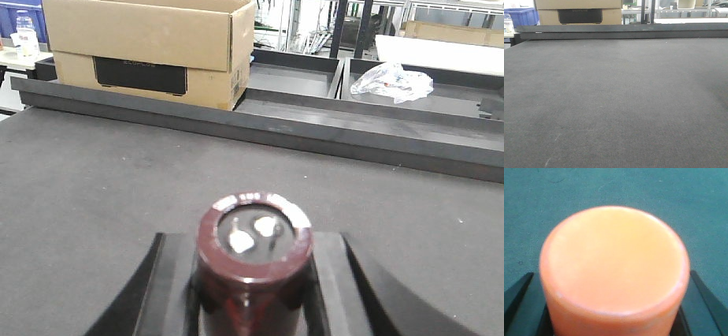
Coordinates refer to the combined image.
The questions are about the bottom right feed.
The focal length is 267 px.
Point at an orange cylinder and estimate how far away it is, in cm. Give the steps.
Location: (614, 257)
Opposite edges: (541, 280), (688, 280)
Size in pixels = 688 - 541 = 147 px
Physical size ~ 4.4 cm
Depth = focal length * physical size / size in pixels = 267 * 4.4 / 147 = 8.0 cm
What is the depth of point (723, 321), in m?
0.082
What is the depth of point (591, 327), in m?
0.074
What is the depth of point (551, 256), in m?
0.085
